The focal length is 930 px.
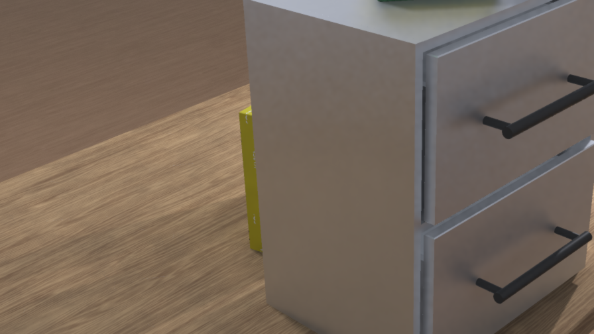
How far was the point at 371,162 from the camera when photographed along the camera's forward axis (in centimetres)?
81.7

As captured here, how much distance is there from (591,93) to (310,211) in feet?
0.934

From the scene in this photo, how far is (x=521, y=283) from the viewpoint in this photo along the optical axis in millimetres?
872

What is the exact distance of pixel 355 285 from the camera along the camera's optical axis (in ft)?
2.932

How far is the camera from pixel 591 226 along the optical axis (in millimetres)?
1135

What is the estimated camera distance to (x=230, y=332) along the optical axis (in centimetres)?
97.9

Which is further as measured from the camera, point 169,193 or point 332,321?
point 169,193

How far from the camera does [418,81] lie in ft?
2.453

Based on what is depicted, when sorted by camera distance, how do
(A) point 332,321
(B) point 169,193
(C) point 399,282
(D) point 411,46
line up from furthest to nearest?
(B) point 169,193, (A) point 332,321, (C) point 399,282, (D) point 411,46

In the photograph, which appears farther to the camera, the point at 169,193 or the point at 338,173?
the point at 169,193

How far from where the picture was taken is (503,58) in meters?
0.801

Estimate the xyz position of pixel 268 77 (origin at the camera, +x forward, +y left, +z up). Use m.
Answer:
(0.885, 0.027, 0.085)

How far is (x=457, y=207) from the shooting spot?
0.821 m

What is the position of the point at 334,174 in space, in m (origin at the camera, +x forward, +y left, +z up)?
(0.860, -0.035, -0.007)

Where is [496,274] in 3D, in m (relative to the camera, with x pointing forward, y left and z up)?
(0.903, -0.193, -0.104)

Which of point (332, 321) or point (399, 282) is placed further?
point (332, 321)

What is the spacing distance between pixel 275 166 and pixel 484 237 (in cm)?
21.5

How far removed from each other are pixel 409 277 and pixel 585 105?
0.263 m

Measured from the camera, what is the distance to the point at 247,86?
1.615 meters

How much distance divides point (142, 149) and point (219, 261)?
14.02 inches

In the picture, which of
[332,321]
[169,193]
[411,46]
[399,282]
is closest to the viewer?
[411,46]

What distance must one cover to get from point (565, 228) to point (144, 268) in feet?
1.579

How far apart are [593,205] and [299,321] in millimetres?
436
